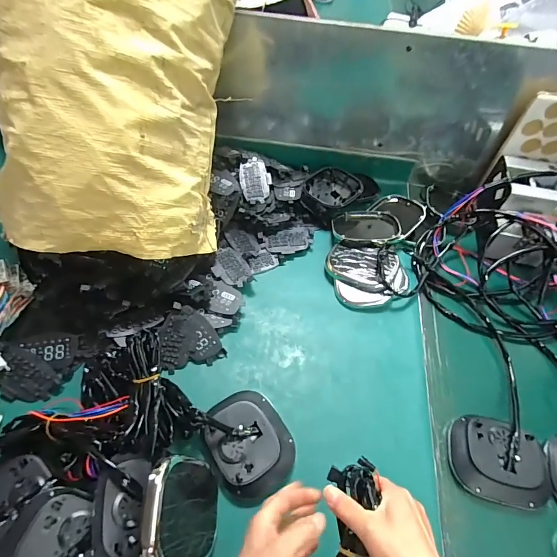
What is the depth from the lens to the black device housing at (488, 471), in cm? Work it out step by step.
Edge pixels: (448, 462), (546, 462)
Real size across the line of sight ~ 14.5 cm
Apparent size = 546 - 448 = 98 px
Focal length ~ 370 px
Distance from the camera = focal length * real size / apparent size = 370 * 14.5 / 98 = 54.7 cm
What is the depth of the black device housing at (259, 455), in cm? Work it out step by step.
Edge pixels: (225, 397), (273, 493)
Real size across the line of sight ~ 15.7 cm
Apparent size = sqrt((273 - 225)**2 + (493 - 397)**2) = 107 px
Distance from the camera = focal length * real size / apparent size = 370 * 15.7 / 107 = 54.3 cm
